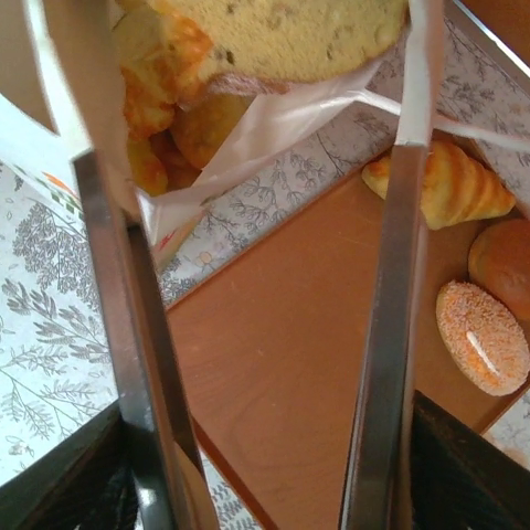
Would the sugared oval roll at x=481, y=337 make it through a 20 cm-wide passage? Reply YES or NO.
YES
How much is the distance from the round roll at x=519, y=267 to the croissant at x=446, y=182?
About 10.2 cm apart.
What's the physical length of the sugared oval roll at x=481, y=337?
That's around 11.1 cm.
